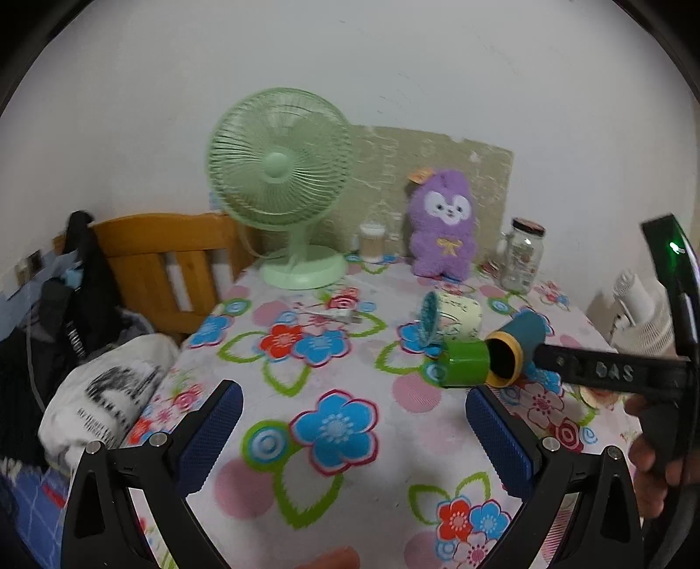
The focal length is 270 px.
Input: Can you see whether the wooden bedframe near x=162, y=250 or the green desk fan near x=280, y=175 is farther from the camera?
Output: wooden bedframe
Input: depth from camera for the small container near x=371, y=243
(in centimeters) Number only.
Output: 54.1
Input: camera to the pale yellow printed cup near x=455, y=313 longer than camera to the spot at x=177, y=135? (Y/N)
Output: N
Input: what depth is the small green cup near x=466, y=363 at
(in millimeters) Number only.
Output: 256
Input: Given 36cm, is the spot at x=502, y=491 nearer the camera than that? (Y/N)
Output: Y
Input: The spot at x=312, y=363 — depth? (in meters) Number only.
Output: 0.312
